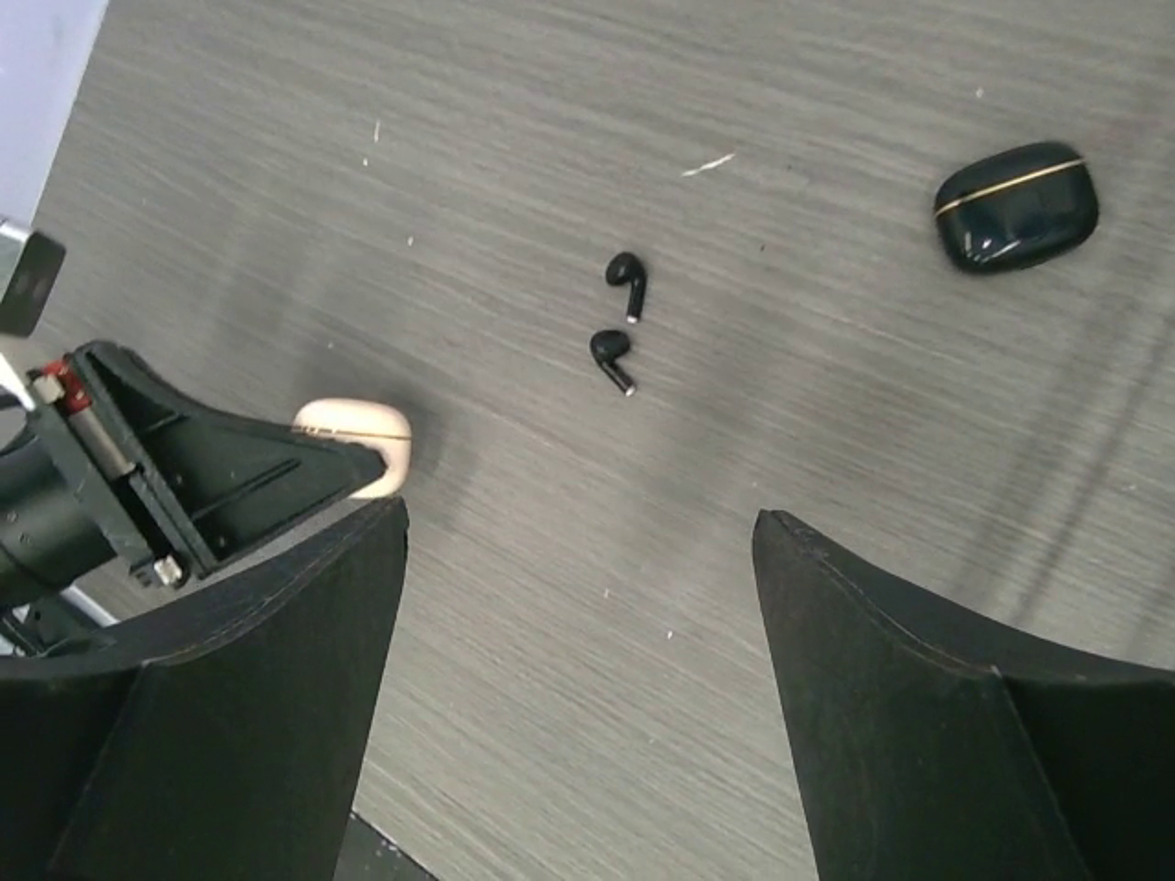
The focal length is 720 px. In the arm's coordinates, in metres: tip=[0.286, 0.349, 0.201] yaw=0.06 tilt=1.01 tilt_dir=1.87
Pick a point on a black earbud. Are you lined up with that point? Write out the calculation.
Black earbud: at (610, 344)
Spot straight below the gripper: (728, 516)
Offset right in the picture: about -0.051 m
Offset up in the picture: about 0.078 m
Picture right, in the arm's axes = (cos(yaw), sin(yaw)) = (cos(0.06), sin(0.06)) = (0.998, 0.060)
Picture up, in the arm's axes = (-sin(yaw), cos(yaw)) = (-0.060, 0.998)
Move = offset right * picture right + offset up * picture up = -0.051 * (0.998, 0.060) + 0.078 * (-0.060, 0.998) = (-0.056, 0.075) m
Target = tip + move = (0.286, 0.349) + (-0.056, 0.075) = (0.230, 0.424) m
Length of the move = sqrt((-0.056)^2 + 0.075^2) = 0.094 m
Lined up (within 0.02 m)? 0.094 >= 0.02, so no
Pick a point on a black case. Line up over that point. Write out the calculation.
Black case: at (1018, 210)
Spot straight below the gripper: (728, 516)
Offset right in the picture: about 0.113 m
Offset up in the picture: about 0.114 m
Picture right, in the arm's axes = (cos(yaw), sin(yaw)) = (cos(0.06), sin(0.06)) = (0.998, 0.060)
Picture up, in the arm's axes = (-sin(yaw), cos(yaw)) = (-0.060, 0.998)
Move = offset right * picture right + offset up * picture up = 0.113 * (0.998, 0.060) + 0.114 * (-0.060, 0.998) = (0.106, 0.121) m
Target = tip + move = (0.286, 0.349) + (0.106, 0.121) = (0.392, 0.470) m
Length of the move = sqrt(0.106^2 + 0.121^2) = 0.161 m
Lined up already (within 0.02 m)? 0.161 >= 0.02, so no
